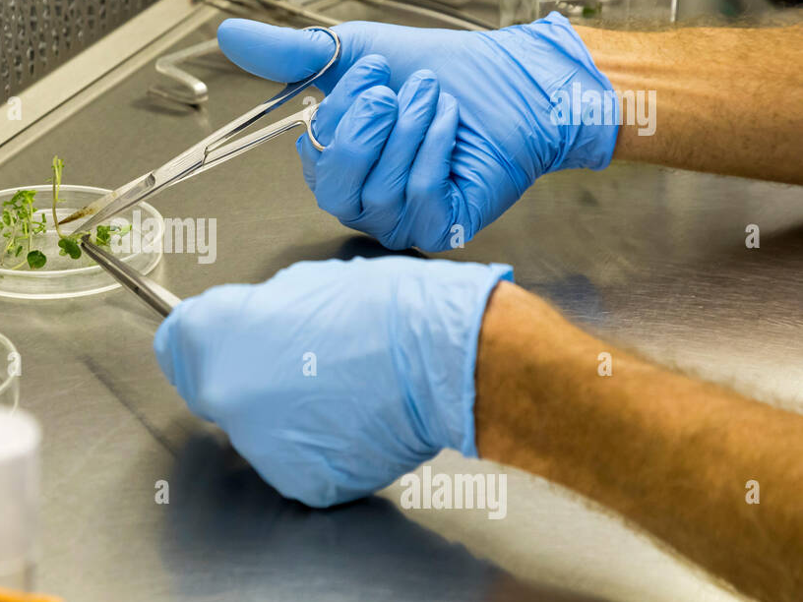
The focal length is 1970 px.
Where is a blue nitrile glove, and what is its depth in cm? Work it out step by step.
Location: (486, 148)
Endpoints: (221, 47), (616, 128)
Span in pixels = √((616 − 221)² + (128 − 47)²) = 403 px
Real span ≈ 16.9 cm
Distance = focal length × real span / span in pixels = 1970 × 16.9 / 403 = 82.6 cm
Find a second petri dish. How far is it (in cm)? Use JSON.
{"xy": [59, 272], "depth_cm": 78.7}
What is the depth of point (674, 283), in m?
0.80
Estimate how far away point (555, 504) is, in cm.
68.0
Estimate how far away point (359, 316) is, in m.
0.67
